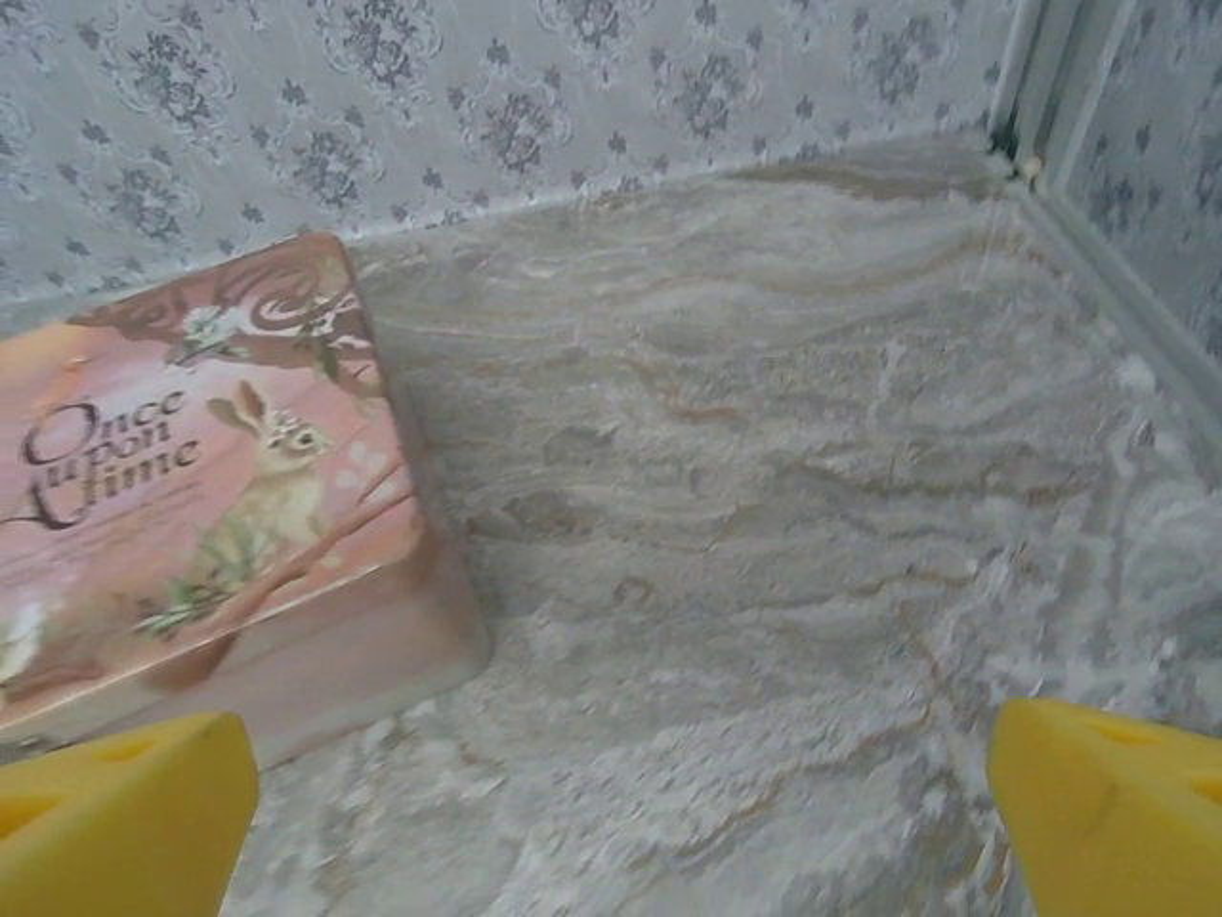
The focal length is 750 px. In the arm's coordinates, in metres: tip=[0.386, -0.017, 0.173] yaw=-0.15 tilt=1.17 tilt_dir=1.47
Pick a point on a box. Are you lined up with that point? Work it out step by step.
Box: pixel (226, 539)
Spot straight below the gripper: below the image
Error right in the image ≈ -0.116 m
Error up in the image ≈ 0.083 m
Image right, in the arm's axes = (cos(yaw), sin(yaw)) = (cos(-0.15), sin(-0.15)) = (0.989, -0.149)
Image up, in the arm's axes = (-sin(yaw), cos(yaw)) = (0.149, 0.989)
Move = error right * image right + error up * image up = -0.116 * (0.989, -0.149) + 0.083 * (0.149, 0.989) = (-0.102, 0.099) m
Goal = tip + move = (0.386, -0.017) + (-0.102, 0.099) = (0.284, 0.082) m
Distance to move = sqrt((-0.102)^2 + 0.099^2) = 0.142 m
Lined up (within 0.02 m)? 0.142 >= 0.02, so no
